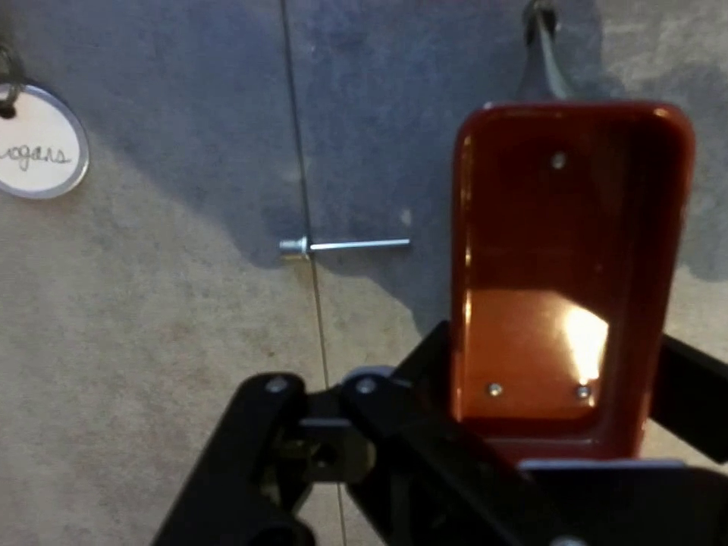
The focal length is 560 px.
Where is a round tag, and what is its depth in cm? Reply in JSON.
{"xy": [24, 141], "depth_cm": 15.8}
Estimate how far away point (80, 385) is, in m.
0.194
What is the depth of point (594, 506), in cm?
8.5
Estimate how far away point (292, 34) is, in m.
0.148
